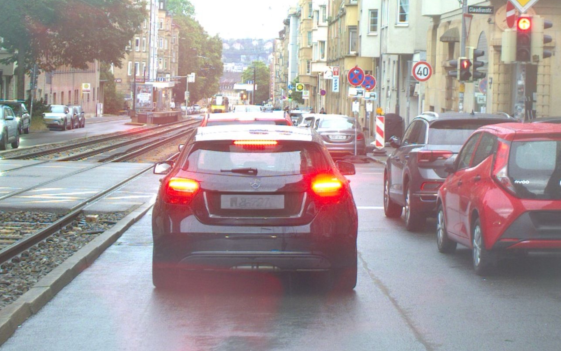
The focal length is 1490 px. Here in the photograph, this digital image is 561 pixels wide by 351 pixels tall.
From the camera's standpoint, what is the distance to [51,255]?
1606 centimetres

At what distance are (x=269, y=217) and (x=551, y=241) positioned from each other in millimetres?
3082

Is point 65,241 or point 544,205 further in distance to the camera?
point 65,241

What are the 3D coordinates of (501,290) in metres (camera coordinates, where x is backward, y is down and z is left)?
(-13.88, 1.06, -2.05)

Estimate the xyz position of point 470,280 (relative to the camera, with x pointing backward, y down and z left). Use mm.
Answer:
(-14264, 991, -1813)

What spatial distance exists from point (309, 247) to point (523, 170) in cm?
275

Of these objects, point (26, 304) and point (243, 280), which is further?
point (243, 280)

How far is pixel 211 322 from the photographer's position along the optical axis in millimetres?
11021

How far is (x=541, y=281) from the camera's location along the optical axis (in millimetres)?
14095

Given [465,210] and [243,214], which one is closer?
[243,214]

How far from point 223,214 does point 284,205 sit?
51 cm

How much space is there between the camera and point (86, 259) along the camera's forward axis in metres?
14.8

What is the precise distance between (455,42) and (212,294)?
40234 mm

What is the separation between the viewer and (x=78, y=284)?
13247 millimetres

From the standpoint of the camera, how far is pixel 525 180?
1406 cm

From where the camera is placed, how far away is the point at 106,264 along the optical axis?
14955 millimetres

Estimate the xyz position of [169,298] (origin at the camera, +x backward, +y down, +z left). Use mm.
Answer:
(-12310, 1001, 913)

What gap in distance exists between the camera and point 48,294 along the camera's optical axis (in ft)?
39.0

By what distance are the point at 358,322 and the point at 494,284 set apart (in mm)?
2908

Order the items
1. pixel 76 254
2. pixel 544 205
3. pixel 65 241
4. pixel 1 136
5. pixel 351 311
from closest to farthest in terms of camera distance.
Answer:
pixel 351 311, pixel 544 205, pixel 76 254, pixel 65 241, pixel 1 136

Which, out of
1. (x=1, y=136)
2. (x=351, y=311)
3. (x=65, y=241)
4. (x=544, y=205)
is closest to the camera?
(x=351, y=311)

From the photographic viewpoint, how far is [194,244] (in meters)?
12.4

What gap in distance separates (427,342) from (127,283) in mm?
3858
